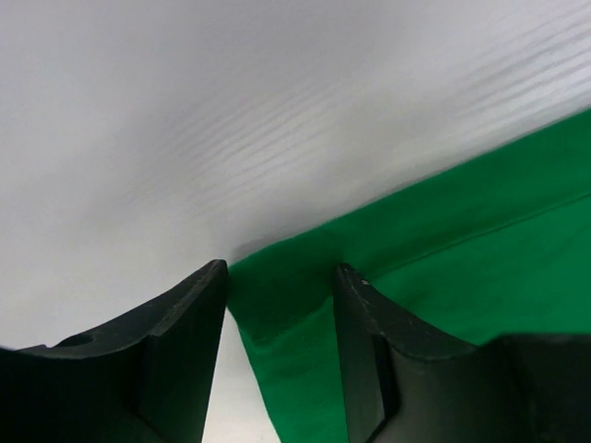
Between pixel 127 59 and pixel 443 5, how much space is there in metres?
0.115

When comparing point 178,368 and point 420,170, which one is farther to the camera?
point 420,170

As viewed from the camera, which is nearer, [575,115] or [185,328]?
[185,328]

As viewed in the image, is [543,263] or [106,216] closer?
[543,263]

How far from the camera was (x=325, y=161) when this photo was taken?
147 mm

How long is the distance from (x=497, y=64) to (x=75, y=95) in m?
0.158

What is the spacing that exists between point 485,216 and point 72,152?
165 millimetres

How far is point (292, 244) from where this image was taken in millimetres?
152

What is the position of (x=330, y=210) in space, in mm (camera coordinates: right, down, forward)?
(13, -4, 150)

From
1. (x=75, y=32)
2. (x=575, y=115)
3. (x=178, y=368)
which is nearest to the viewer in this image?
(x=178, y=368)

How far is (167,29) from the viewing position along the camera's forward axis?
143 mm

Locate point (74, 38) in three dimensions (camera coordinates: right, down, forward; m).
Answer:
(-0.085, -0.071, 0.149)

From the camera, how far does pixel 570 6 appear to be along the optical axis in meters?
0.123

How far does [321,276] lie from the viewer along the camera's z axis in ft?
0.508

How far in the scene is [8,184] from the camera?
6.62 inches

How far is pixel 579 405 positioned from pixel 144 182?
157 mm

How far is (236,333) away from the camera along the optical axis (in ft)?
0.555

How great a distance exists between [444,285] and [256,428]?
0.109 metres

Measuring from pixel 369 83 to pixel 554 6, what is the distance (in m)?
0.061

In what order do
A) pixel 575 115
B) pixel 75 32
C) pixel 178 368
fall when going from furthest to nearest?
pixel 75 32 > pixel 575 115 > pixel 178 368

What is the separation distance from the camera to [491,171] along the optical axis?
13.5cm

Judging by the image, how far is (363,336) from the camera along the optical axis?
86 mm

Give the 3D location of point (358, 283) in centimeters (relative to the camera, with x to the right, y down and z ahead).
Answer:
(1.9, 1.9, 11.8)
